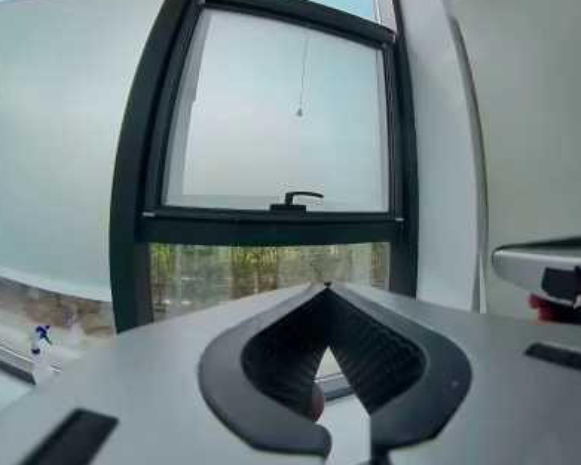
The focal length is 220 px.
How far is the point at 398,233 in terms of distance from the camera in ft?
2.595

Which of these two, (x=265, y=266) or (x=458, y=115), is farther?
(x=265, y=266)

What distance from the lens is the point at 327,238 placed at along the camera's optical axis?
72.7cm

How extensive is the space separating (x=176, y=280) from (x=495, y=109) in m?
1.078

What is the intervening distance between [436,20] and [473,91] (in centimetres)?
36.1

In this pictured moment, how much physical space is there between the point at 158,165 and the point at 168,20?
47.8cm

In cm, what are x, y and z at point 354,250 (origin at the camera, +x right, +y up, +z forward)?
(25.0, -7.6, 87.8)

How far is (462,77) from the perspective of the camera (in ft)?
1.503

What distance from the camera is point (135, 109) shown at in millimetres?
513

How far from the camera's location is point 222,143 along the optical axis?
2.222ft

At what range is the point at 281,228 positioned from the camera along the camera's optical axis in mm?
688

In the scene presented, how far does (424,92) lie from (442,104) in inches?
4.69

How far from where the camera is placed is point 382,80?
75.1 centimetres

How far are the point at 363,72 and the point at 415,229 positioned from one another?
69.4 cm

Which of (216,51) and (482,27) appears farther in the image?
(216,51)

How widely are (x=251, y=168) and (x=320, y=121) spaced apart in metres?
0.305

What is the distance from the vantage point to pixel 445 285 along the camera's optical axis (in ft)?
2.097

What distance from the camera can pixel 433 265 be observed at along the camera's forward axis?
27.24 inches

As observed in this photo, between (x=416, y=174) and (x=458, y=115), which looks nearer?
(x=458, y=115)

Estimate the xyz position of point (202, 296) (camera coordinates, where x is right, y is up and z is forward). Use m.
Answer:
(-0.291, -0.218, 0.754)

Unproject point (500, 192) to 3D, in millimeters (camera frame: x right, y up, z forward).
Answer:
(521, 74, 415)
